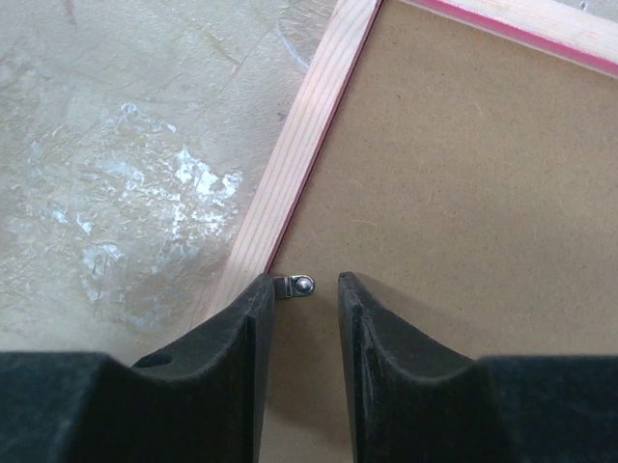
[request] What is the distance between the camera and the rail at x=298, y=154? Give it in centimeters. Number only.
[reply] 16.0
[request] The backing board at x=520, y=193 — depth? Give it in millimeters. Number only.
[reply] 155
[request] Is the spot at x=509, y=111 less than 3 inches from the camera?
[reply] no
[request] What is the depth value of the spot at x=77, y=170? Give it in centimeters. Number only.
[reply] 17.5
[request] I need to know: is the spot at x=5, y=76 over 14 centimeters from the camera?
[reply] yes
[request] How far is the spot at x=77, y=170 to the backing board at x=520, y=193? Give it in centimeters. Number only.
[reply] 17.7
